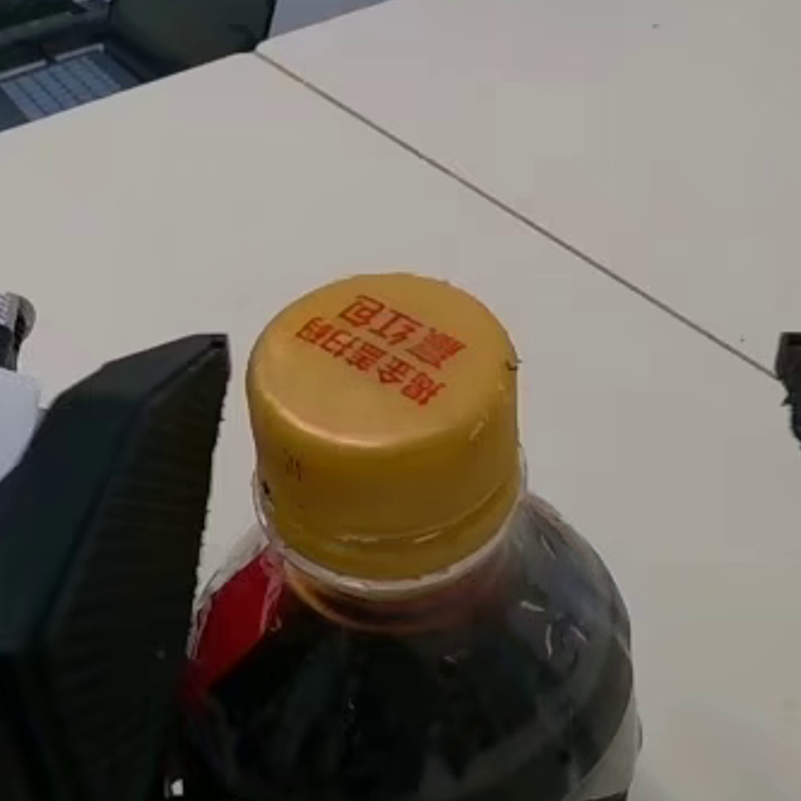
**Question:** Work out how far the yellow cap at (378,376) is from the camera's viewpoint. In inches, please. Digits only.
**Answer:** 3.6

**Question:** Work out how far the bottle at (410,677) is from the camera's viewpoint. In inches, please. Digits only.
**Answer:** 4.0

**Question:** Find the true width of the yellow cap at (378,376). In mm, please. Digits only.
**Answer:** 25

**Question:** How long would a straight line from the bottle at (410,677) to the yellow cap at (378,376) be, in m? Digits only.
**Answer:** 0.036

